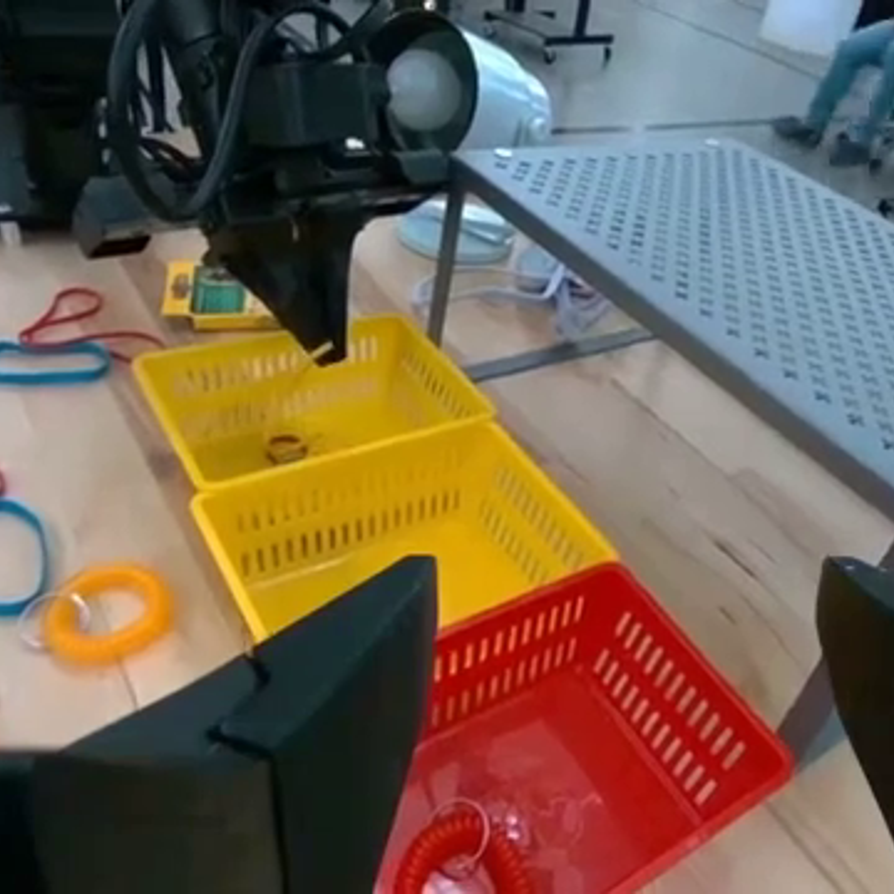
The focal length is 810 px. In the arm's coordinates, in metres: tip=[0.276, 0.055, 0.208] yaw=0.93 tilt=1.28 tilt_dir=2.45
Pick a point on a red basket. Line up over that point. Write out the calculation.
Red basket: pixel (597, 741)
Going straight down, the gripper lands: below the picture
Gap right in the picture ≈ 0.045 m
Gap up in the picture ≈ 0.124 m
Picture right, in the arm's axes = (cos(yaw), sin(yaw)) = (cos(0.93), sin(0.93)) = (0.598, 0.802)
Picture up, in the arm's axes = (-sin(yaw), cos(yaw)) = (-0.802, 0.598)
Move = gap right × picture right + gap up × picture up = 0.045 × (0.598, 0.802) + 0.124 × (-0.802, 0.598) = (-0.073, 0.110) m
Target = tip + move = (0.276, 0.055) + (-0.073, 0.110) = (0.203, 0.165) m
Distance to move = √((-0.073)² + 0.110²) = 0.132 m
Lined up before moving (within 0.02 m)? 0.132 ≥ 0.02, so no
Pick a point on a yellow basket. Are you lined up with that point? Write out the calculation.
Yellow basket: pixel (443, 495)
Going straight down, the gripper lands: below the picture
Gap right in the picture ≈ -0.036 m
Gap up in the picture ≈ 0.247 m
Picture right, in the arm's axes = (cos(yaw), sin(yaw)) = (cos(0.93), sin(0.93)) = (0.598, 0.802)
Picture up, in the arm's axes = (-sin(yaw), cos(yaw)) = (-0.802, 0.598)
Move = gap right × picture right + gap up × picture up = -0.036 × (0.598, 0.802) + 0.247 × (-0.802, 0.598) = (-0.220, 0.119) m
Target = tip + move = (0.276, 0.055) + (-0.220, 0.119) = (0.056, 0.174) m
Distance to move = √((-0.220)² + 0.119²) = 0.250 m
Lined up (within 0.02 m)? 0.250 ≥ 0.02, so no
